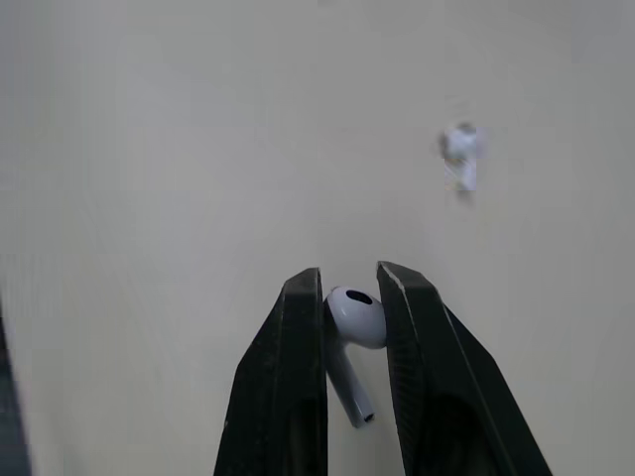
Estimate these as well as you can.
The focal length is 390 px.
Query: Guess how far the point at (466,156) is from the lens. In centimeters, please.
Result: 18.3 cm.
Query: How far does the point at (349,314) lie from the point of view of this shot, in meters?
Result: 0.084 m.
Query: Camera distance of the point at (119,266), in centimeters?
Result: 16.5 cm.
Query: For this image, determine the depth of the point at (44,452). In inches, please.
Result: 5.9 in.
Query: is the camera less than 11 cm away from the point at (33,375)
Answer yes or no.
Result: No.
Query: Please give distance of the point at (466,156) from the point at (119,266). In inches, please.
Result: 6.5 in.
